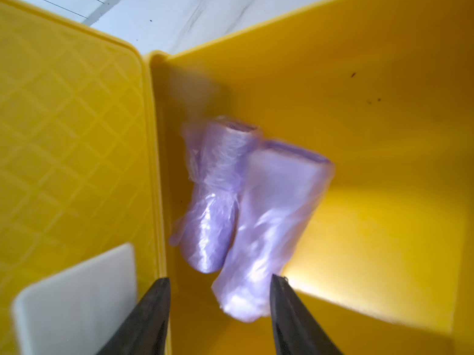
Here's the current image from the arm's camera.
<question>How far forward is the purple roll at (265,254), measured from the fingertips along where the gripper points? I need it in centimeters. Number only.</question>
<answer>1.9</answer>
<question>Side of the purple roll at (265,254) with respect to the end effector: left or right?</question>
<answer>right</answer>
